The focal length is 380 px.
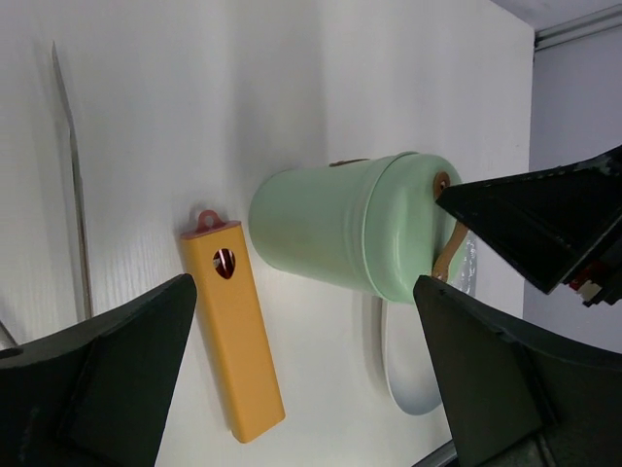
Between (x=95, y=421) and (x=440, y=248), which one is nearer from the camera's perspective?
(x=95, y=421)

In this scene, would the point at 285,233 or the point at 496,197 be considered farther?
the point at 285,233

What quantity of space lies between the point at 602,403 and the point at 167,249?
30.9 centimetres

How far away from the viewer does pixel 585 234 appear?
0.179 m

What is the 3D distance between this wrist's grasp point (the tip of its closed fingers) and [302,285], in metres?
0.259

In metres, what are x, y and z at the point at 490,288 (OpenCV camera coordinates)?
(0.307, 0.089, 0.651)

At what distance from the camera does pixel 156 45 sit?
30.2 centimetres

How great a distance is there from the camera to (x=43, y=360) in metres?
0.069

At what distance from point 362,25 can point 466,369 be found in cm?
43.3

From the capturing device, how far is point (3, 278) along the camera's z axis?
0.253 m

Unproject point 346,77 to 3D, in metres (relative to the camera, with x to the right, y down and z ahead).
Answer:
(0.038, -0.180, 0.425)

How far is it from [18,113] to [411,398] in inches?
20.16

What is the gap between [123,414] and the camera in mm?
93

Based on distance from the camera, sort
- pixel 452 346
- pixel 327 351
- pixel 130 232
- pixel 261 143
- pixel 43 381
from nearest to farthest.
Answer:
pixel 43 381, pixel 452 346, pixel 130 232, pixel 261 143, pixel 327 351

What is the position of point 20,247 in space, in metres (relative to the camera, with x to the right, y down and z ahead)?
(-0.200, 0.007, 0.257)

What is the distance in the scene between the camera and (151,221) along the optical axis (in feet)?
1.012

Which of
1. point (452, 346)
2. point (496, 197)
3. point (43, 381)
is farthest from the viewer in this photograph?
point (496, 197)

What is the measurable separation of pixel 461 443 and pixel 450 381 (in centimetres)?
1.7

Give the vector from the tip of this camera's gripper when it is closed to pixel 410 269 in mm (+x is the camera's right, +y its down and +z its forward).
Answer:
(67, 3, 103)

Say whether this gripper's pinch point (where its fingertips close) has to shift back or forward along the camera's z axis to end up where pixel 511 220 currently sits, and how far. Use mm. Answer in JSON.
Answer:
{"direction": "forward", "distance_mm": 53}

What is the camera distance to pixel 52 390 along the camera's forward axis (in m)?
0.068

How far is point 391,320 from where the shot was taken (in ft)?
1.594

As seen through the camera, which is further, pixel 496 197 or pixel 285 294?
pixel 285 294

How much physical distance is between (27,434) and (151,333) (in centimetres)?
4.6

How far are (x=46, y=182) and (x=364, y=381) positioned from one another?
396 millimetres

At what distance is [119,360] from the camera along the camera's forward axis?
90 millimetres

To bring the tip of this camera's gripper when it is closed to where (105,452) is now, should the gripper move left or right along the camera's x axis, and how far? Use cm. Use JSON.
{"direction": "left", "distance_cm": 4.5}
